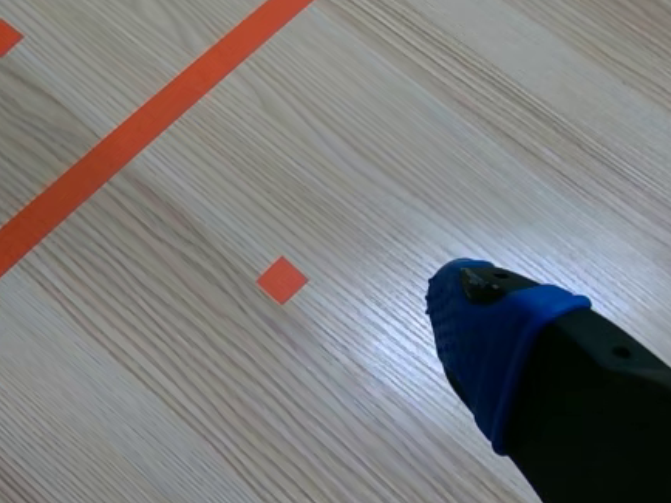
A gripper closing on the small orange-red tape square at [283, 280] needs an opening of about 2 centimeters.
